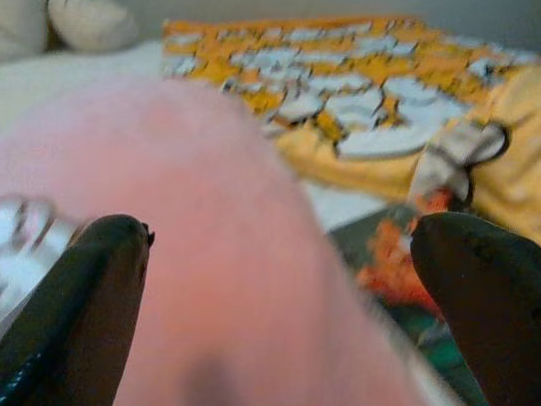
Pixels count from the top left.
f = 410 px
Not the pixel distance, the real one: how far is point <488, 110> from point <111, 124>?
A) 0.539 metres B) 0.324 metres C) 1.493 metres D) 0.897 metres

B

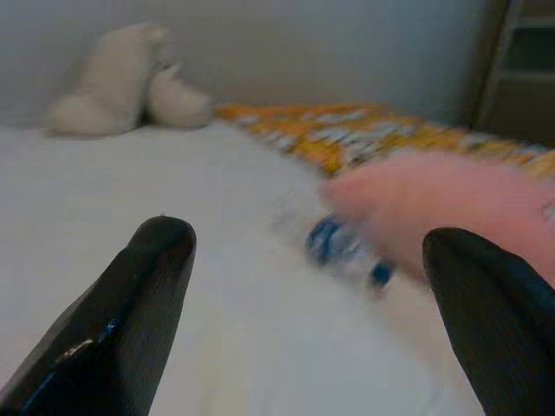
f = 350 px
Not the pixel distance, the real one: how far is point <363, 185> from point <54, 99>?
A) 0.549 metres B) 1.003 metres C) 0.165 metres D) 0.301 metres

B

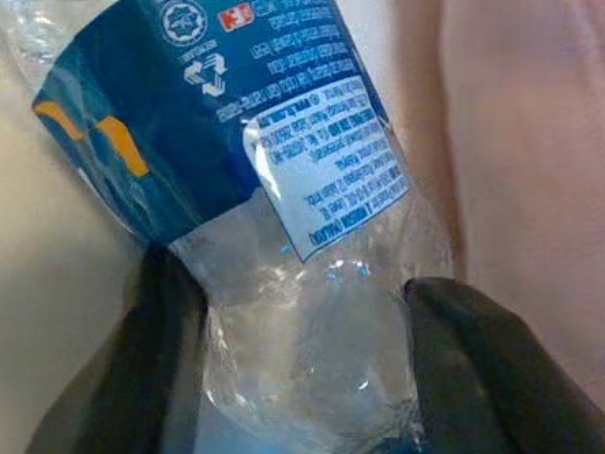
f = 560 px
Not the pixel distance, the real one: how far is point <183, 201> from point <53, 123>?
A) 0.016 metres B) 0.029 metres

B

